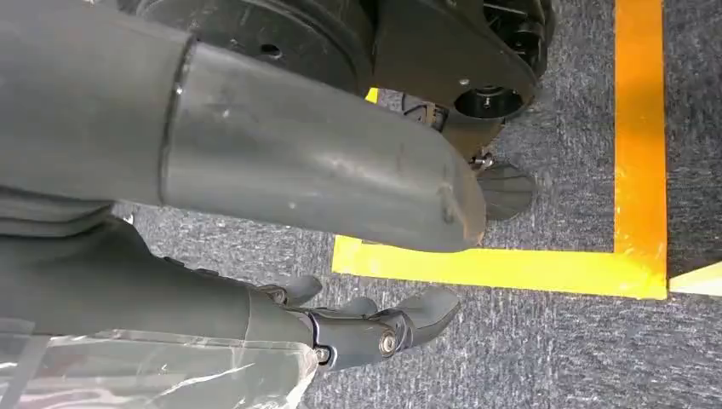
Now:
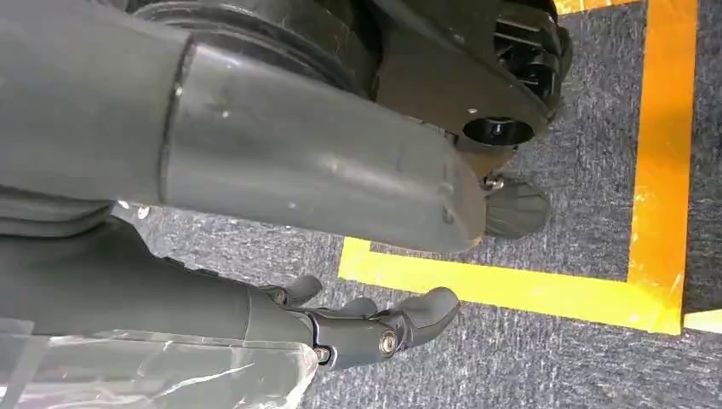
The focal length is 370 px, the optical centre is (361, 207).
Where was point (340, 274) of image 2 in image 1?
[333, 269]
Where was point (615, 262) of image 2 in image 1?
[601, 234]
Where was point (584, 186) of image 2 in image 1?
[567, 163]
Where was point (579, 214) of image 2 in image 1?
[564, 191]
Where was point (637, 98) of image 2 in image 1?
[611, 76]
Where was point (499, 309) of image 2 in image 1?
[493, 290]
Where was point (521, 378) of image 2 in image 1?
[519, 355]
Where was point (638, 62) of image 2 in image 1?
[610, 41]
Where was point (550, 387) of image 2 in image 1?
[547, 360]
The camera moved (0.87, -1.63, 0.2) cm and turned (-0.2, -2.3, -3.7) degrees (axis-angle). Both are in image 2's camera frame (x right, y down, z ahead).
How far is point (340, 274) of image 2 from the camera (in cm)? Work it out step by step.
In image 1: (333, 269)
Lens distortion: small
Corrected for the turn = (333, 269) rotated by (0.2, 2.3, 3.7) degrees = (344, 266)
Disparity in y = 266 − 274 = -8 px, too small to triangulate
Depth ≈ 71.0 cm
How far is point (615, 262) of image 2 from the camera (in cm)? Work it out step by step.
In image 1: (601, 234)
Lens distortion: small
Corrected for the turn = (601, 234) rotated by (0.2, 2.3, 3.7) degrees = (620, 250)
Disparity in y = 250 − 262 = -12 px
Pixels from centre = 250 − 207 = 43 px
Depth = (focal length × move down − pixels from centre × move ahead) / disparity = (370 × (-1.63) − 43 × 0.2) / (-12) = (-603.1 − 8.6) / (-12) = -611.7 / (-12) = 51.0 cm
